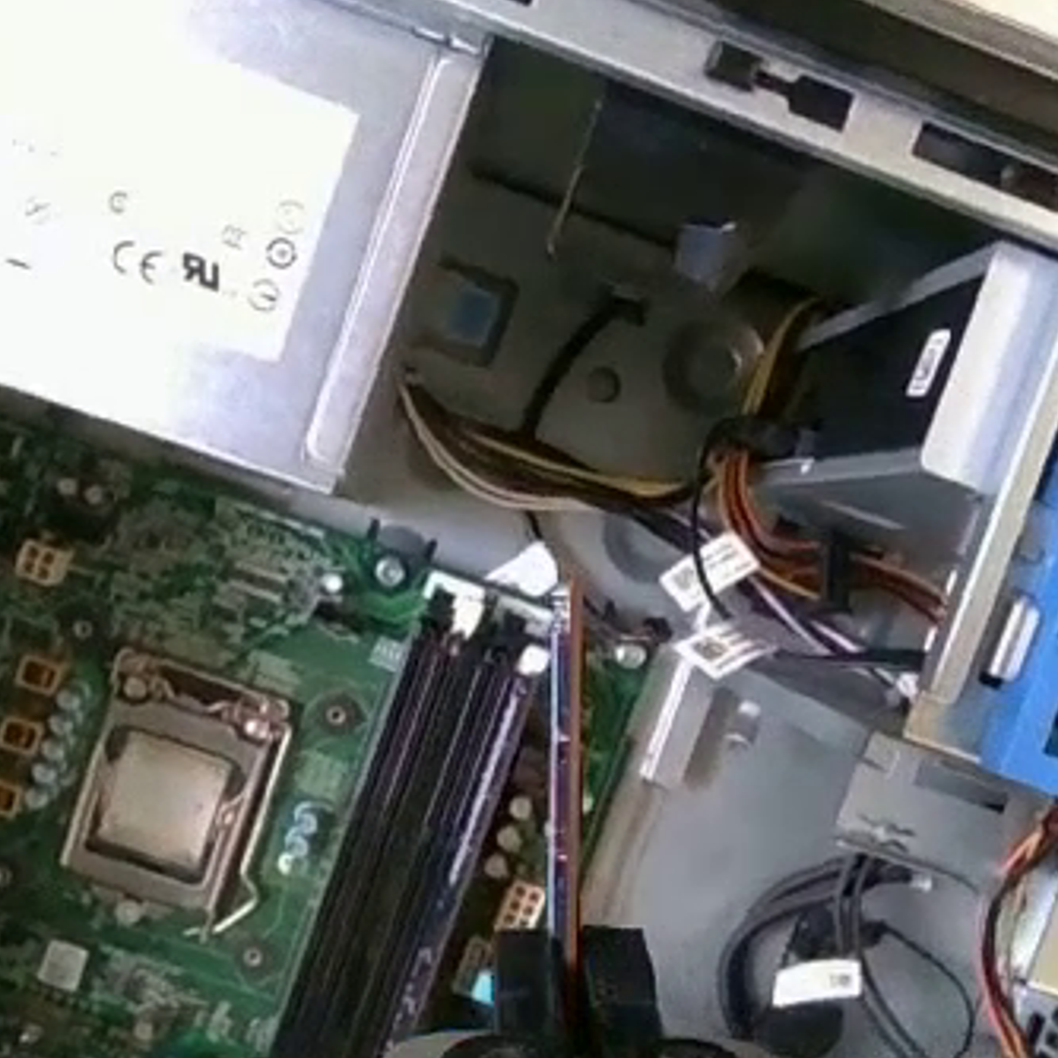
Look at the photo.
How far away does the motherboard at <49, 793> sit from the point where this was shot in cm? Reply in plain English. The motherboard at <49, 793> is at a depth of 35.2 cm.
In the actual world, the CPU socket at <191, 745> is how far from the motherboard at <49, 793> in cm? Reply in plain English. The actual distance between the CPU socket at <191, 745> and the motherboard at <49, 793> is close to 4.3 cm.
Can I get the width of the CPU socket in cm? Reply in plain English. The real-world width of the CPU socket is close to 4.9 cm.
At what distance from the camera does the CPU socket appear in cm? Reply in plain English. The camera depth at the CPU socket is 35.1 cm.
